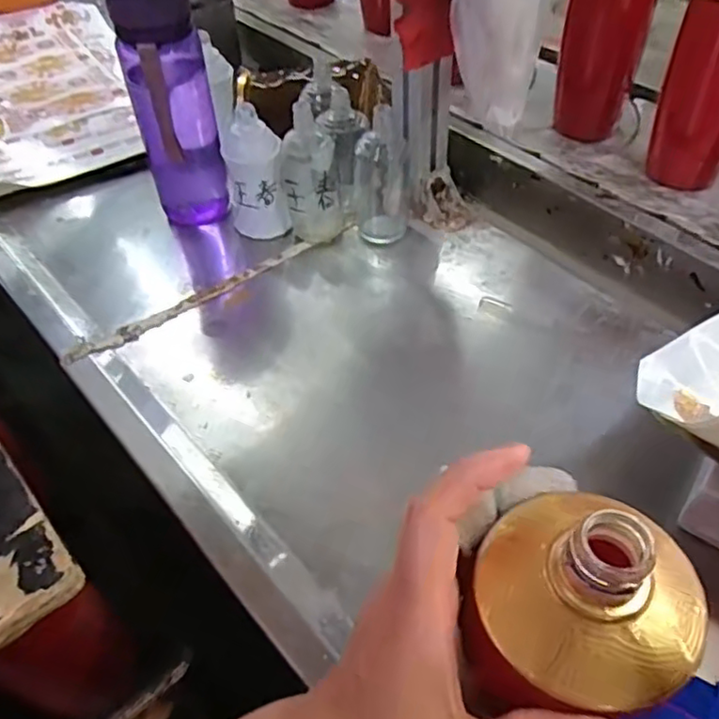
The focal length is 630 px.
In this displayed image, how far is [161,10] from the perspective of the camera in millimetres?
524

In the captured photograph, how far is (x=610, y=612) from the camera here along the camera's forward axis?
0.192 m

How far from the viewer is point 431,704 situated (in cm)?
19.9

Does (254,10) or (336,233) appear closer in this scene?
(336,233)

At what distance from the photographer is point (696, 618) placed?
0.201m

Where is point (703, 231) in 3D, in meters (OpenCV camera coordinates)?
(0.317, -0.116, 0.579)

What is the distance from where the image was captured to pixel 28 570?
330 millimetres

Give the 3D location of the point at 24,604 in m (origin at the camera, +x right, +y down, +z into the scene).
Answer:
(-0.171, 0.127, 0.318)

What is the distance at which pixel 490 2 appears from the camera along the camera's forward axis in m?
0.451

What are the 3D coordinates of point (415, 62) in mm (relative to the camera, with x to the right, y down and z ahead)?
(50, -256, 572)

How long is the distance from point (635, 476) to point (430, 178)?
357 millimetres

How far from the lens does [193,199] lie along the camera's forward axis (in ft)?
2.078

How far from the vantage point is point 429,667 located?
0.203 meters

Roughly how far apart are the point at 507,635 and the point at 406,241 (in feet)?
1.621

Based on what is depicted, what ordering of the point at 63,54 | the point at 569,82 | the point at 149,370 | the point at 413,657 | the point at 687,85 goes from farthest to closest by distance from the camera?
the point at 63,54 → the point at 569,82 → the point at 687,85 → the point at 149,370 → the point at 413,657

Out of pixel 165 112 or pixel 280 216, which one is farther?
pixel 280 216

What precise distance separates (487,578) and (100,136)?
0.716m

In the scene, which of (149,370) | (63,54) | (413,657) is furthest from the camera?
(63,54)

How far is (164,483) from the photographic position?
436 mm

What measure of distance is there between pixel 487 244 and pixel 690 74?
22.7 cm

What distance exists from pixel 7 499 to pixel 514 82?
0.426 metres

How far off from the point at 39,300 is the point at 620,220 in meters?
0.533

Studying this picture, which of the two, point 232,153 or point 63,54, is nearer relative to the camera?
point 232,153
